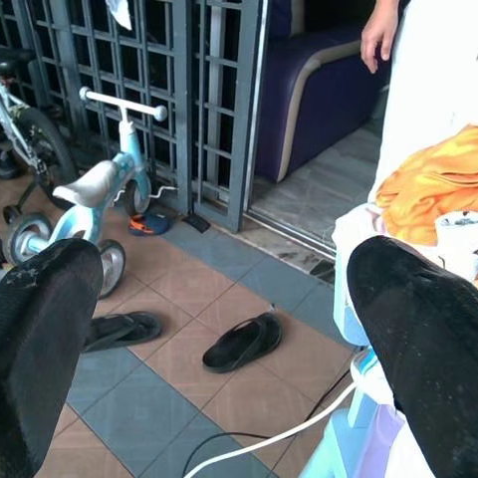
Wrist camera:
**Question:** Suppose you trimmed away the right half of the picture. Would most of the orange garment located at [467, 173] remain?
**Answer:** No.

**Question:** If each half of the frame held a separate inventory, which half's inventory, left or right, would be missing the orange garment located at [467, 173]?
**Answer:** Left.

